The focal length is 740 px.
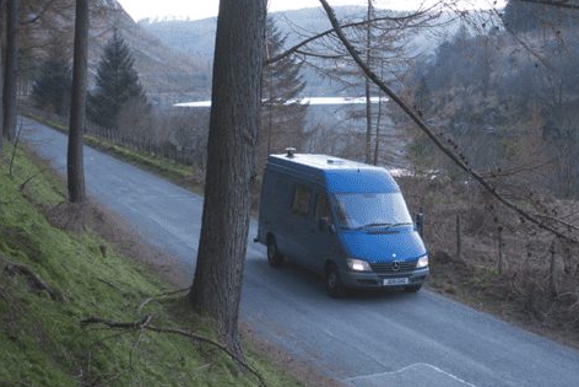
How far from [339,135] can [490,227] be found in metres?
28.5

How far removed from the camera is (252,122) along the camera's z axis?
7.70 m

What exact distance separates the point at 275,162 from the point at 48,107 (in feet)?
179

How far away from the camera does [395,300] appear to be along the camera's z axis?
1381 cm

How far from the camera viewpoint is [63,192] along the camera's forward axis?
816 inches

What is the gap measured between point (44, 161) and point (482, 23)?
25.5m

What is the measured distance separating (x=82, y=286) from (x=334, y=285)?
24.7 ft

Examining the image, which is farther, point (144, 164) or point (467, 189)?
point (144, 164)

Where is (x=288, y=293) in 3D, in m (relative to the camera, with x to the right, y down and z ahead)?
(0.02, 1.88, 14.19)

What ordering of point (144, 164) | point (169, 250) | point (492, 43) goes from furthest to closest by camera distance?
point (144, 164) → point (169, 250) → point (492, 43)

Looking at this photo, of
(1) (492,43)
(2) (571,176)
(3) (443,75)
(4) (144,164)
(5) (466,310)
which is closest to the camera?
(1) (492,43)

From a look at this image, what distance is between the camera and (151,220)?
21.5m

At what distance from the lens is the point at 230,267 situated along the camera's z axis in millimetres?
7939

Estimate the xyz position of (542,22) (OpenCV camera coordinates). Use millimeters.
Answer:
(1576, -1067, 4416)

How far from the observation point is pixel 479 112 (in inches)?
1118

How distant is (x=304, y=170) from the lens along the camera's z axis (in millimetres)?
15433

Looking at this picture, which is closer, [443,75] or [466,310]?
[466,310]

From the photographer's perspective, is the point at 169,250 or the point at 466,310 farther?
the point at 169,250

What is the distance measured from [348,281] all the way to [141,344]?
312 inches

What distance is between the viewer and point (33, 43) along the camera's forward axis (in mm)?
26721

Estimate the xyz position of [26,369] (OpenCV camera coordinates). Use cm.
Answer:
(-142, 96, 434)

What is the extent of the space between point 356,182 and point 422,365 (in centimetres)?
526

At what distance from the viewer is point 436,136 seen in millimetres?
4684
